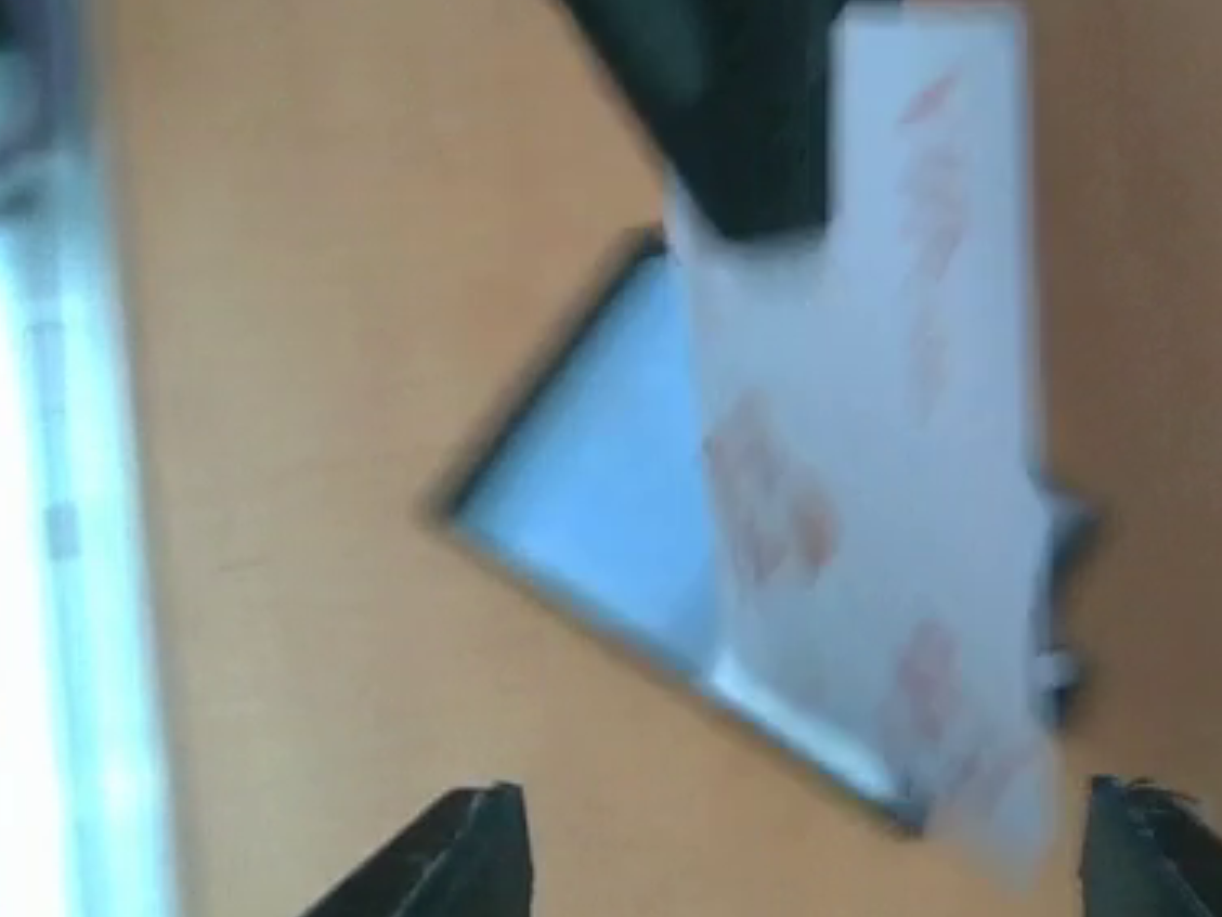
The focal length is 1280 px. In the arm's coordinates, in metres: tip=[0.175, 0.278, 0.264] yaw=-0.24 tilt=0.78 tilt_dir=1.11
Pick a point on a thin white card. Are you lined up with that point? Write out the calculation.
Thin white card: at (866, 352)
Going straight down, the gripper lands at: (598, 817)
Error right in the image ≈ 0.009 m
Error up in the image ≈ 0.046 m
Image right, in the arm's axes = (cos(yaw), sin(yaw)) = (cos(-0.24), sin(-0.24)) = (0.971, -0.238)
Image up, in the arm's axes = (-sin(yaw), cos(yaw)) = (0.238, 0.971)
Move = error right · image right + error up · image up = 0.009 · (0.971, -0.238) + 0.046 · (0.238, 0.971) = (0.020, 0.043) m
Target = tip + move = (0.175, 0.278) + (0.020, 0.043) = (0.195, 0.321) m
Length of the move = √(0.020² + 0.043²) = 0.047 m
Lined up (within 0.02 m)? 0.047 ≥ 0.02, so no
